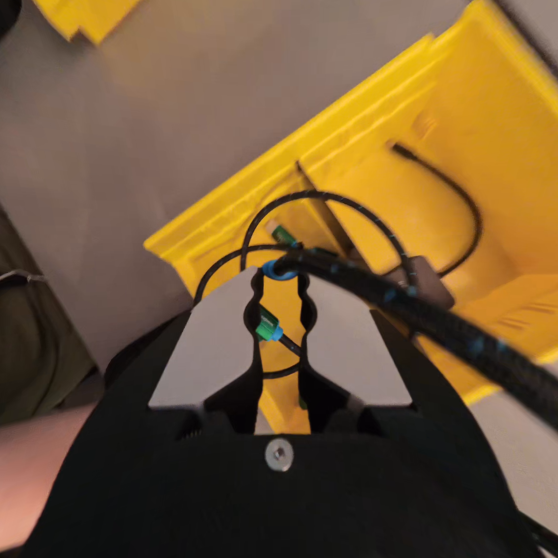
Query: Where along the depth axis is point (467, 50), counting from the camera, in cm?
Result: 17.3 cm.
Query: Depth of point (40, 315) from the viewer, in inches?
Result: 14.1 in.
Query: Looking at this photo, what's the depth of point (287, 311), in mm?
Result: 273 mm.
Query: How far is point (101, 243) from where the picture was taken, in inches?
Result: 12.5 in.
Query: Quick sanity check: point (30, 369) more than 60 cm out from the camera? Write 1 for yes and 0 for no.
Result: 0
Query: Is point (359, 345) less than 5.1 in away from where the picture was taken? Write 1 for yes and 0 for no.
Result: 1
